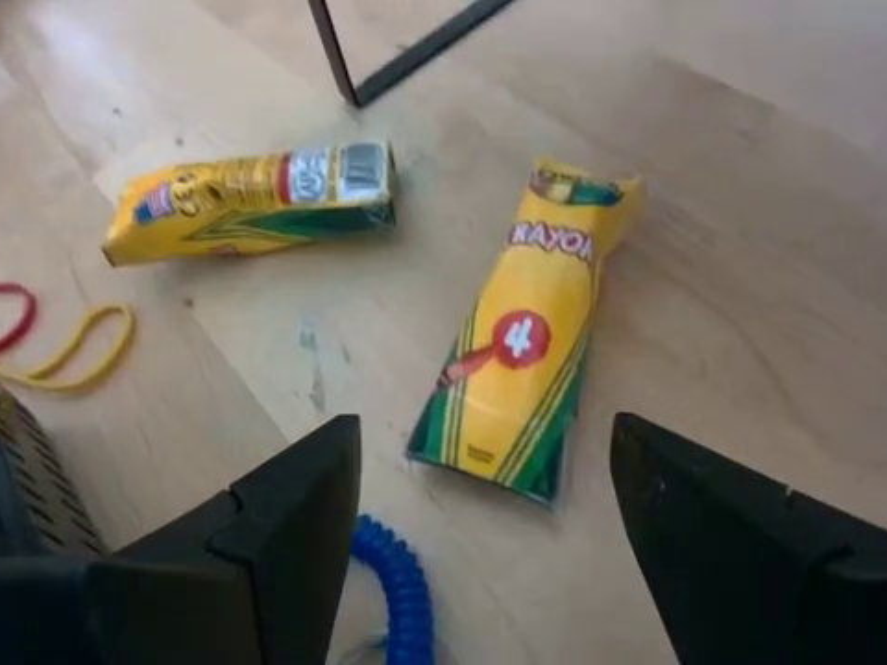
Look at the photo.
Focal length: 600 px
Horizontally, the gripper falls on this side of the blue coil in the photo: right
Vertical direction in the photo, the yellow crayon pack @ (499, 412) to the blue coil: down.
